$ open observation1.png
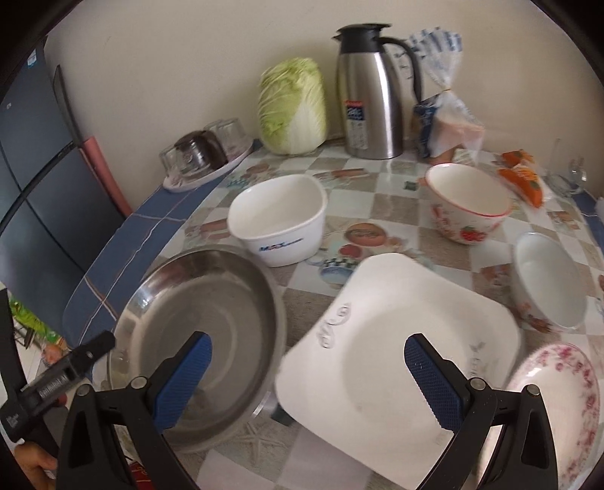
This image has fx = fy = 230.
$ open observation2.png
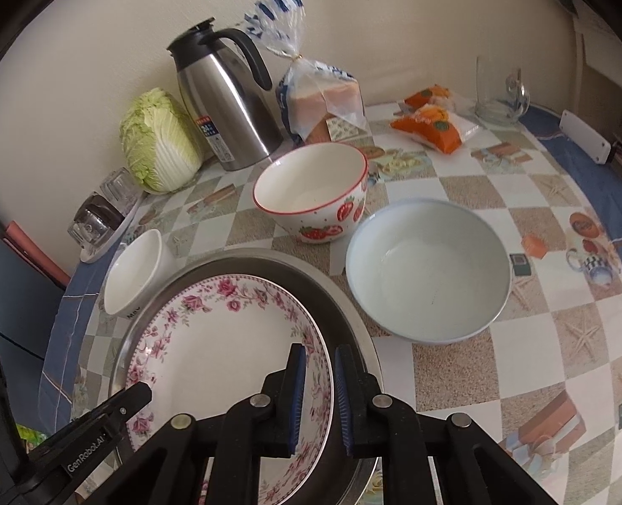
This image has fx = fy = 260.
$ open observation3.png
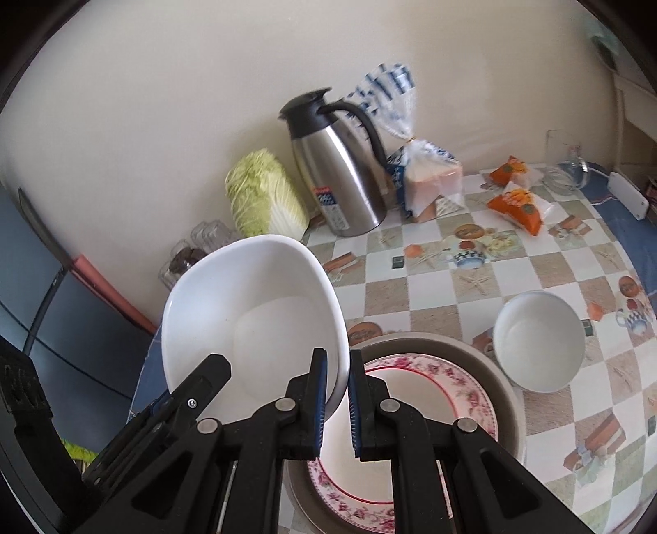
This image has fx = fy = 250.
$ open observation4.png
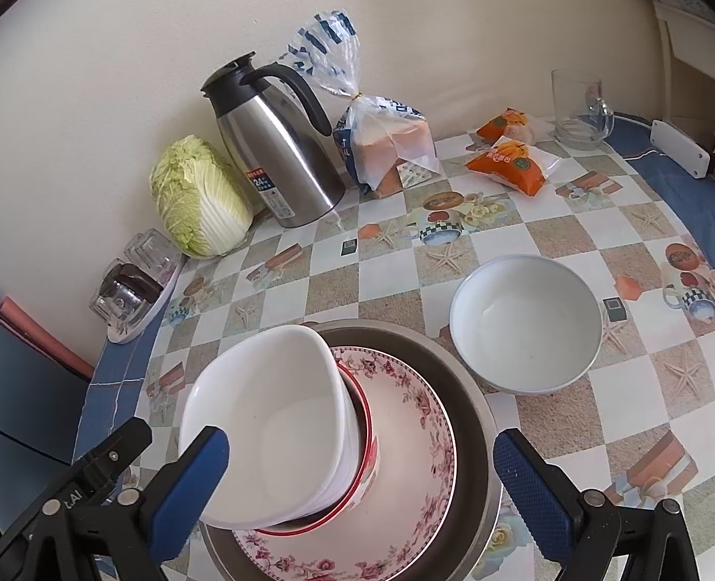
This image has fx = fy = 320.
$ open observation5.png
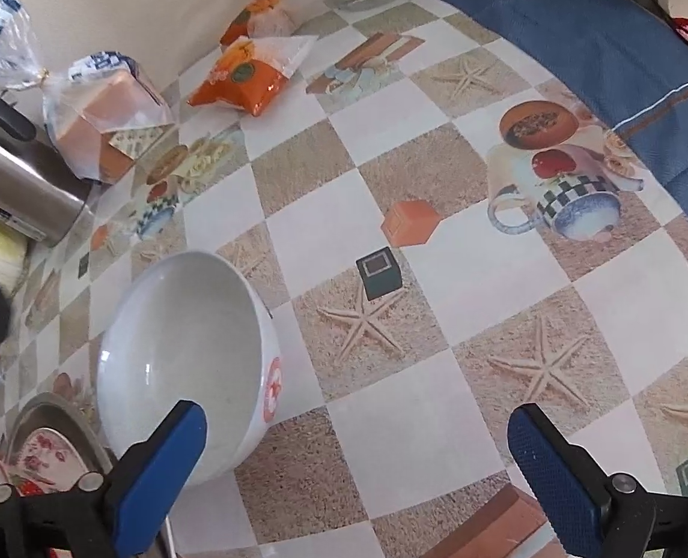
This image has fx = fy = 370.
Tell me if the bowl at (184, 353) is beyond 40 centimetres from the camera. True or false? False.
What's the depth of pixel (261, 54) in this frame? 26.2 centimetres.
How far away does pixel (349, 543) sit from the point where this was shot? 14.4 centimetres.
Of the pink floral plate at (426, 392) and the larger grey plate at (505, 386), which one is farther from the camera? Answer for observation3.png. The pink floral plate.
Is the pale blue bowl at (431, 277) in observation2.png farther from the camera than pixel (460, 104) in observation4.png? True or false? False.
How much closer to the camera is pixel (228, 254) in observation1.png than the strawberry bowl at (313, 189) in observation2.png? 5.1 centimetres.
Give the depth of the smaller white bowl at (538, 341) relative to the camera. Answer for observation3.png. 21.2 centimetres.
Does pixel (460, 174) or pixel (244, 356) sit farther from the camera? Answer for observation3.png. Pixel (460, 174).
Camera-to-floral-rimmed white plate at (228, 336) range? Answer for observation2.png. 19.4 centimetres.
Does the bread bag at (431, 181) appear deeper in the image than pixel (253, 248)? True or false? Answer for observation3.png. True.
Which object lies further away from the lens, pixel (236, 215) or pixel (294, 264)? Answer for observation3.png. Pixel (236, 215).
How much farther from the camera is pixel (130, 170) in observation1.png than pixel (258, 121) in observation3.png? 47.4 centimetres.
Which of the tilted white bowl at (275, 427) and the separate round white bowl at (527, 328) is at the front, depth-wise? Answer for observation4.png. The tilted white bowl.
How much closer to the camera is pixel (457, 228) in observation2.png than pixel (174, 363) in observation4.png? 24.0 centimetres.
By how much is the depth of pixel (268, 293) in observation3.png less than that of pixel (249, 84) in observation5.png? 8.8 centimetres.
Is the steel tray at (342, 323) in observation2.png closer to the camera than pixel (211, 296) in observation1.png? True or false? True.
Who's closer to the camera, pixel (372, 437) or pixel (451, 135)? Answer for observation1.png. Pixel (372, 437).
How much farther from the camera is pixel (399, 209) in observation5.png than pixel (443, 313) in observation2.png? 3.2 centimetres.
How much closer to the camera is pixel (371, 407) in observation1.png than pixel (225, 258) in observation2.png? 5.7 centimetres.
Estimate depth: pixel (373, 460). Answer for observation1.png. 11.3 centimetres.
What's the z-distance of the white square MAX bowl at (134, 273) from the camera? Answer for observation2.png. 30.1 centimetres.
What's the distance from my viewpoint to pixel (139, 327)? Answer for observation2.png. 19.6 centimetres.
